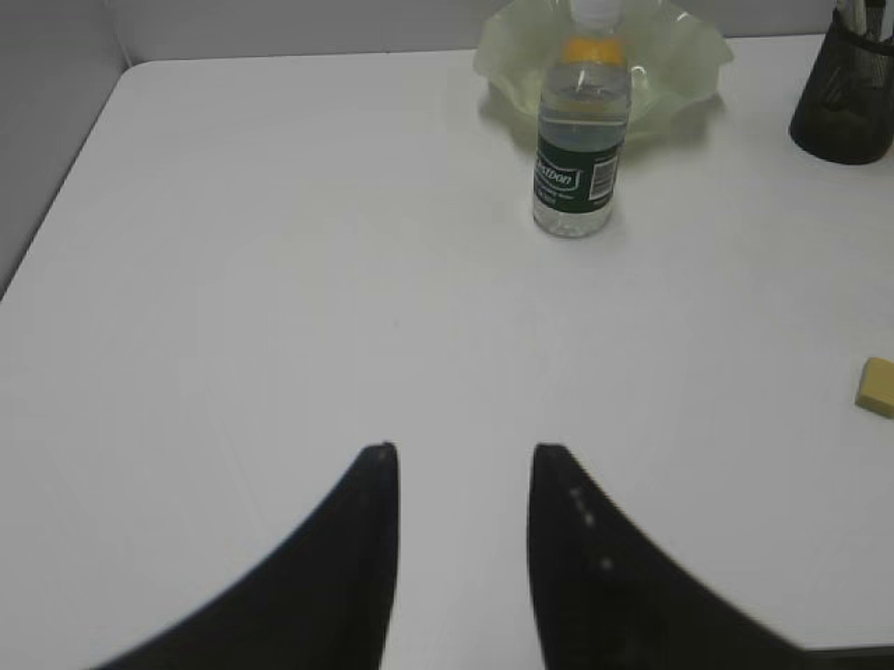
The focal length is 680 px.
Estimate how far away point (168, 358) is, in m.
0.436
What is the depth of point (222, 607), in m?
0.072
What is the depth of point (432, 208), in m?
0.530
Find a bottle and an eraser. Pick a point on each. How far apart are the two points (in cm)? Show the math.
Bottle: pixel (581, 133), depth ≈ 44.0 cm
Eraser: pixel (875, 388), depth ≈ 39.9 cm
Offset across the image ≈ 22.5 cm
Depth offset = 44.0 - 39.9 = 4.1 cm
Distance = √(offset across the image² + depth offset²) = √(22.5² + 4.1²) = 22.9 cm
